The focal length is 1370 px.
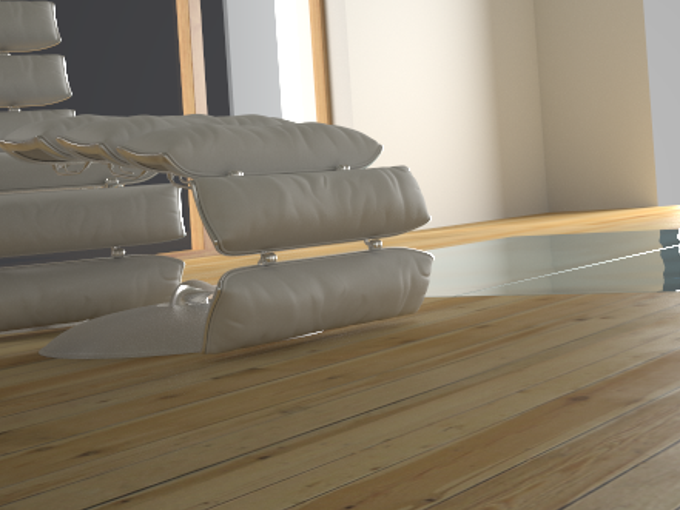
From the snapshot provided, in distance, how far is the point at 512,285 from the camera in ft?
10.7

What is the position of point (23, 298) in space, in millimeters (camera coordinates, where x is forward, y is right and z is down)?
(2961, -650, 85)

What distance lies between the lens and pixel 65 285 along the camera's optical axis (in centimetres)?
301

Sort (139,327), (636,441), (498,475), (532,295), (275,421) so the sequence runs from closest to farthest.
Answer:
(498,475) → (636,441) → (275,421) → (139,327) → (532,295)

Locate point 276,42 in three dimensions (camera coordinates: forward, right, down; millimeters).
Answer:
(6517, -300, -1011)

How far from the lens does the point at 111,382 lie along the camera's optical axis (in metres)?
2.14

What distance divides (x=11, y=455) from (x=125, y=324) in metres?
0.97

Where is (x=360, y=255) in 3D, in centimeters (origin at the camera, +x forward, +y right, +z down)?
(254, 4, 0)

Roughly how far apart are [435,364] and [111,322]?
0.79 meters

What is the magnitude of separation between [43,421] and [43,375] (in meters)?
0.49

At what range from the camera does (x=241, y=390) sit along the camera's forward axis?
194 cm

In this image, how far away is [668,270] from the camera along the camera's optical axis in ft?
11.0

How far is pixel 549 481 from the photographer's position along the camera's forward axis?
1213mm

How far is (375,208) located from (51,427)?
0.89m

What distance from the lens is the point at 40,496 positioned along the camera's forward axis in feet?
4.45

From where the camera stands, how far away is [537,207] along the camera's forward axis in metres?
8.39

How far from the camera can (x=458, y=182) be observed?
7.60 meters

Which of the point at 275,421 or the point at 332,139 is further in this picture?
the point at 332,139

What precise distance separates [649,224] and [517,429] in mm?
4599

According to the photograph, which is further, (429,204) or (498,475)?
(429,204)

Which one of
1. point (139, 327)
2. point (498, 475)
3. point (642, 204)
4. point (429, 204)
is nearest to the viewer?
point (498, 475)

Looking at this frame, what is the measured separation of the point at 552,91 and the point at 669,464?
7.36 metres

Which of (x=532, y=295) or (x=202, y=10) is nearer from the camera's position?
(x=532, y=295)
